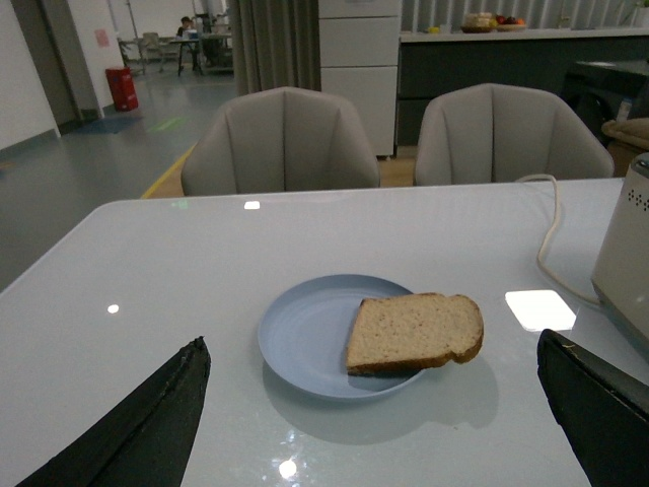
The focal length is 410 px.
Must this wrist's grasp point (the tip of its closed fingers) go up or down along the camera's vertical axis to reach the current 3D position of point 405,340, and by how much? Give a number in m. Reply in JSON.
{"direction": "down", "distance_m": 0.071}

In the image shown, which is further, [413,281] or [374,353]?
[413,281]

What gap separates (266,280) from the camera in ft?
1.883

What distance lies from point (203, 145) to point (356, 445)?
82.5 centimetres

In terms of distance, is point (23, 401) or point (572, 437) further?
point (23, 401)

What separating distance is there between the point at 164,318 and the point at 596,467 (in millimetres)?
501

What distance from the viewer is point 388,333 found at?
1.409ft

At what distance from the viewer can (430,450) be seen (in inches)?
13.46

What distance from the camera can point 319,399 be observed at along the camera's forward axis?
1.281ft

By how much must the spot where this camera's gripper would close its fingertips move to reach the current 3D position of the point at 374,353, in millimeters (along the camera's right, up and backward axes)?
(42, -84, -306)

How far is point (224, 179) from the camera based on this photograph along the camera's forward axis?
1.004 metres

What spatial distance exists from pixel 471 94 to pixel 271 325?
83.5 centimetres

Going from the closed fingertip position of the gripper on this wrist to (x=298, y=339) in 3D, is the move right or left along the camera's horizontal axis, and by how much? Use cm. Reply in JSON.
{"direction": "left", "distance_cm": 3.8}

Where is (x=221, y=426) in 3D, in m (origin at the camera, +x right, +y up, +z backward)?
(-0.095, -0.163, -0.371)

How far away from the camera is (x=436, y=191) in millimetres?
844

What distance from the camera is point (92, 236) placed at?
72.1 centimetres

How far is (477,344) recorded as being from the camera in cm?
38.2

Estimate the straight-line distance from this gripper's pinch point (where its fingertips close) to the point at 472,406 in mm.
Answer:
330

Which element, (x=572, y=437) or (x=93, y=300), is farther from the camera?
(x=93, y=300)

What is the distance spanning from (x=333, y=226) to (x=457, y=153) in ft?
1.505

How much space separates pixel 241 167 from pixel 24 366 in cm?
68.3

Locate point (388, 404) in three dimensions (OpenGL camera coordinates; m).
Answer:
(0.061, -0.147, -0.382)

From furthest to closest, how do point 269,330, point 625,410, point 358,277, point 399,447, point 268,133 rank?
point 268,133, point 358,277, point 269,330, point 399,447, point 625,410

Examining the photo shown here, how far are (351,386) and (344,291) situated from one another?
15.5cm

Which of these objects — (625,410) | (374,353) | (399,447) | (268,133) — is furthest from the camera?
(268,133)

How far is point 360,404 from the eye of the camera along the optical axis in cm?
38.5

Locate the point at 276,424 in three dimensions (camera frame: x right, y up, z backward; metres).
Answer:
(-0.044, -0.161, -0.370)
